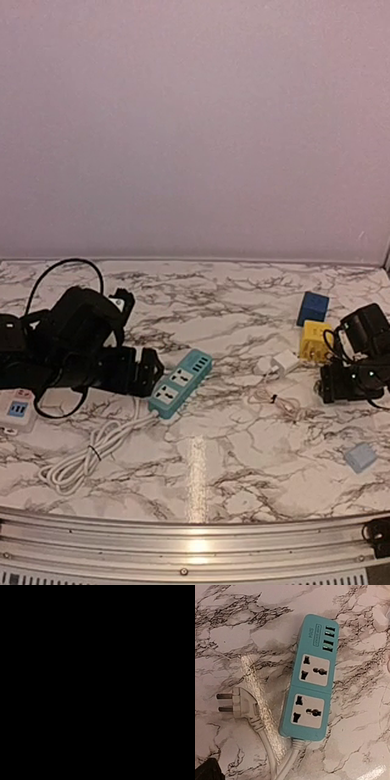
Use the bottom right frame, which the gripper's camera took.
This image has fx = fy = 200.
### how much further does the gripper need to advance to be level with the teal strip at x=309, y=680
14.1 centimeters

